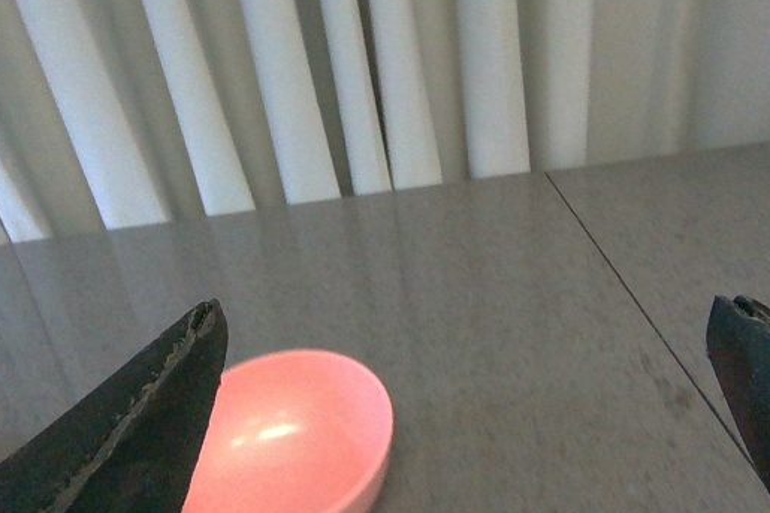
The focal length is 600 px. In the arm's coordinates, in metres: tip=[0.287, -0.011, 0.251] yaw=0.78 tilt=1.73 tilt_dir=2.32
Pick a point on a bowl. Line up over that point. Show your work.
Bowl: at (295, 441)
Spot straight below the gripper: below the picture
Error right in the picture ≈ -0.107 m
Error up in the picture ≈ 0.213 m
Picture right, in the arm's axes = (cos(yaw), sin(yaw)) = (cos(0.78), sin(0.78)) = (0.711, 0.703)
Picture up, in the arm's axes = (-sin(yaw), cos(yaw)) = (-0.703, 0.711)
Move = error right × picture right + error up × picture up = -0.107 × (0.711, 0.703) + 0.213 × (-0.703, 0.711) = (-0.226, 0.076) m
Target = tip + move = (0.287, -0.011) + (-0.226, 0.076) = (0.061, 0.065) m
Distance to move = √((-0.226)² + 0.076²) = 0.238 m
Already lined up (within 0.02 m)? 0.238 ≥ 0.02, so no
